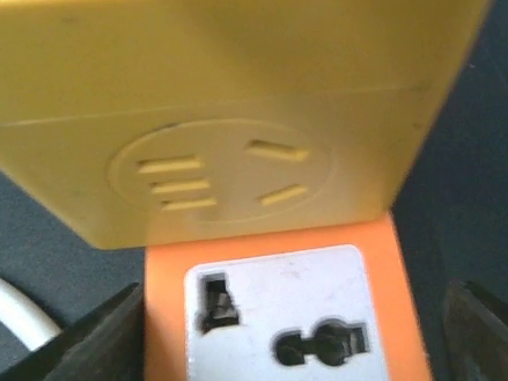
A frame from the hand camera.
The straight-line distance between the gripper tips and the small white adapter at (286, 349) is 1.7 cm.
